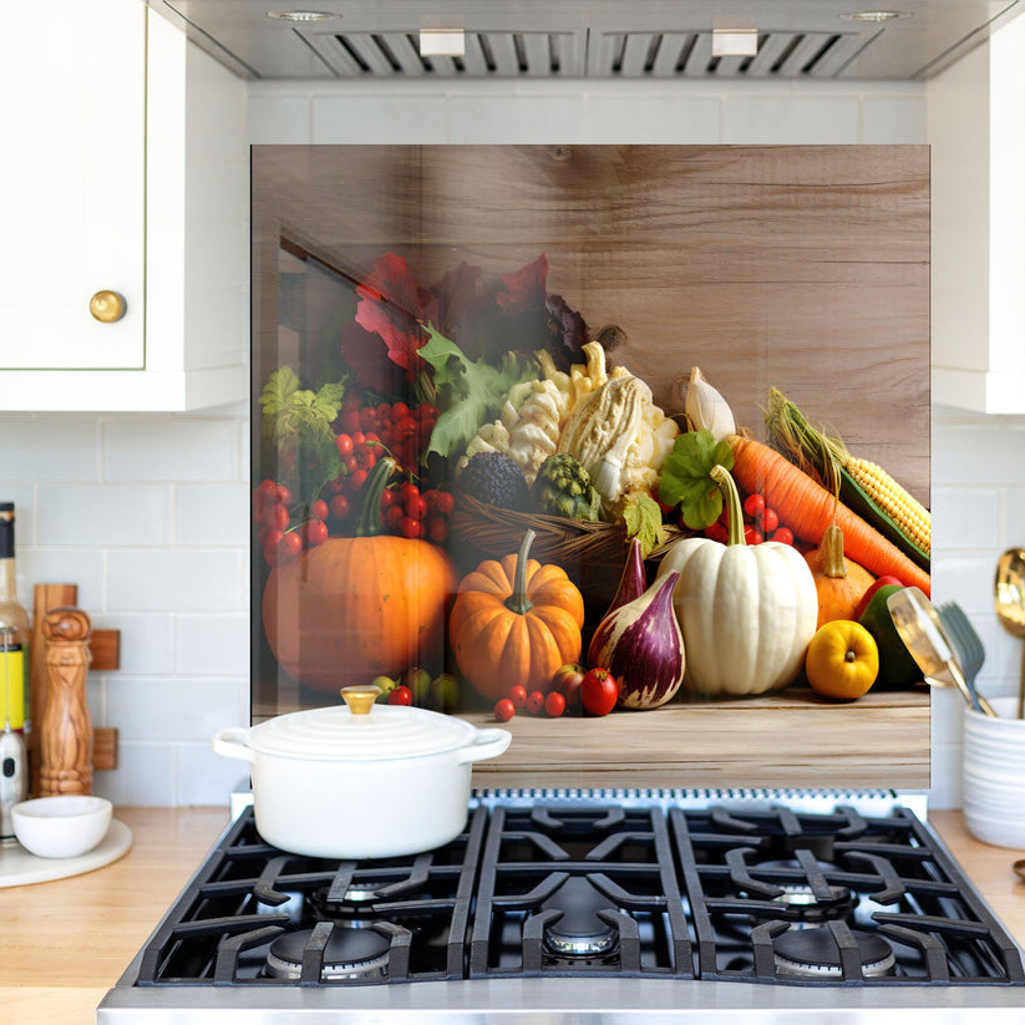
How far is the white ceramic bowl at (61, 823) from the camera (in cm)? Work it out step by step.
Edge pixels: (12, 824), (111, 819)
Real span ≈ 12.5 cm
Span in pixels = sqrt((111 - 12)^2 + (824 - 819)^2) = 99 px
Focal length ≈ 1380 px
Distance = focal length * real span / span in pixels = 1380 * 12.5 / 99 = 174.2 cm
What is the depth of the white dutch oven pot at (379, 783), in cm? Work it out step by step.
Edge pixels: (255, 820), (511, 734)
Real span ≈ 31.9 cm
Span in pixels = sqrt((511 - 255)^2 + (820 - 734)^2) = 270 px
Distance = focal length * real span / span in pixels = 1380 * 31.9 / 270 = 163.0 cm
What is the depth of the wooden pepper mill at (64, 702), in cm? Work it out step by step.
Edge pixels: (67, 607), (66, 795)
Real span ≈ 25.6 cm
Span in pixels = sqrt((67 - 66)^2 + (795 - 607)^2) = 188 px
Distance = focal length * real span / span in pixels = 1380 * 25.6 / 188 = 187.9 cm
